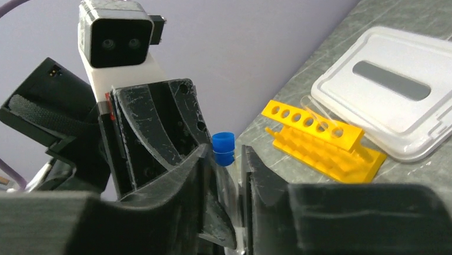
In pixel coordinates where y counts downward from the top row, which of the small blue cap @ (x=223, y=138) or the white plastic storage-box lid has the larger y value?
the small blue cap
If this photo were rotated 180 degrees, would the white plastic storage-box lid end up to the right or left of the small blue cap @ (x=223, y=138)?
left
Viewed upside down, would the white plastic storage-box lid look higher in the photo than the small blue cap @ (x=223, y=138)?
no
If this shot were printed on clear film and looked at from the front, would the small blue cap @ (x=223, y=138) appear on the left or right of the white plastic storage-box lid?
left
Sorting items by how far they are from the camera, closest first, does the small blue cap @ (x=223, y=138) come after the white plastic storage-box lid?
no
